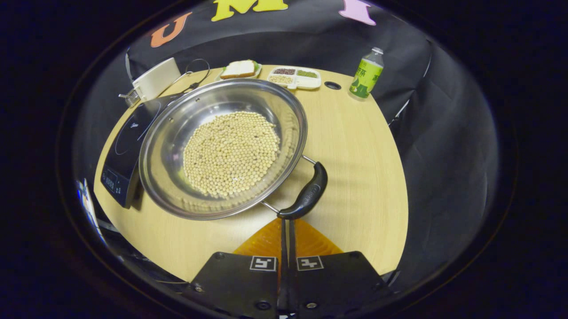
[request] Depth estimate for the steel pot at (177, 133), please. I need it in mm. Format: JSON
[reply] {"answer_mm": 219}
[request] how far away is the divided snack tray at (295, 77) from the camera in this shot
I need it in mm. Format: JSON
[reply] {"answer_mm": 361}
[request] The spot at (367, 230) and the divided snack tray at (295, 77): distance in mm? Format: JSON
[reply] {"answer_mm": 465}
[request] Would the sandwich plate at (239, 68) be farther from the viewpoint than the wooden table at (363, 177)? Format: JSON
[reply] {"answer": true}
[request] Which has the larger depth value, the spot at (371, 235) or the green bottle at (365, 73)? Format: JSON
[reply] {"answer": "green bottle at (365, 73)"}
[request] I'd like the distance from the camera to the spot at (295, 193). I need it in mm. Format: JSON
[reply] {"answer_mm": 209}
